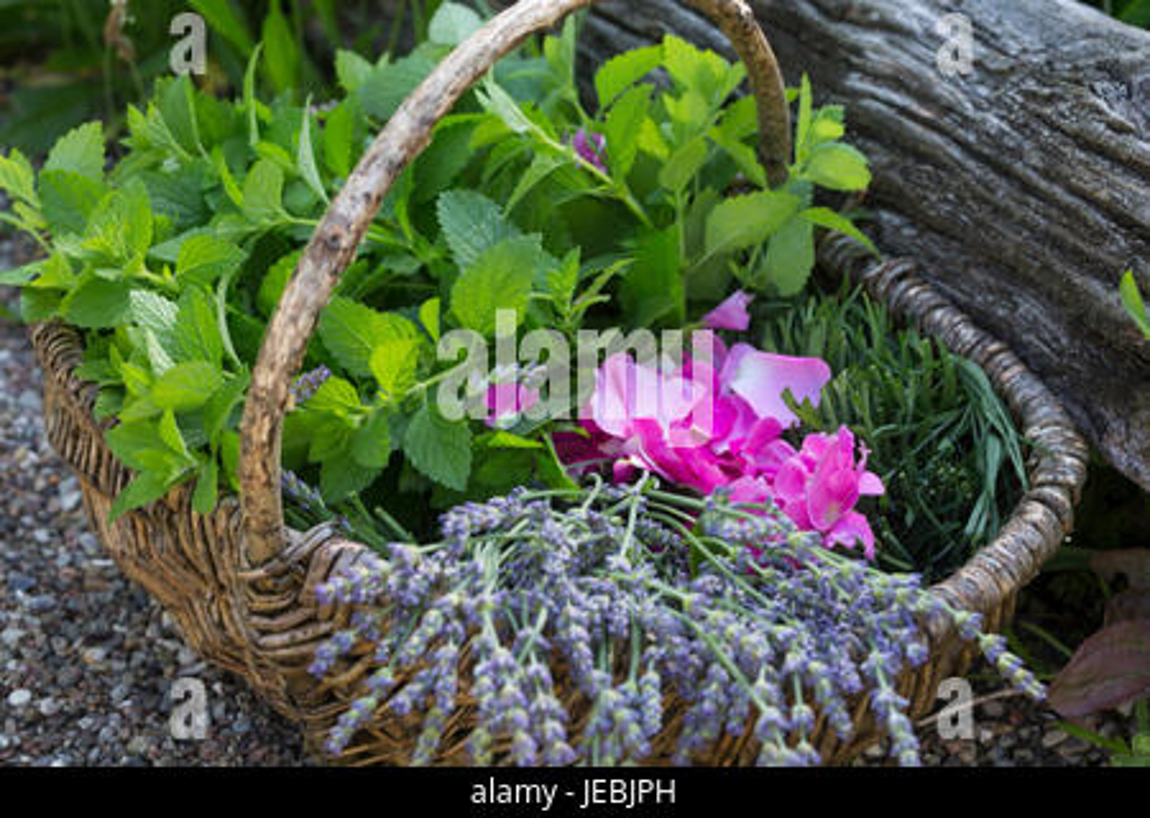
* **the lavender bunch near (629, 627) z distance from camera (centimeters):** 73
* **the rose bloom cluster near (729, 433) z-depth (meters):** 0.84
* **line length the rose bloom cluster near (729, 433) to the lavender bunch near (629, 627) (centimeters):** 14
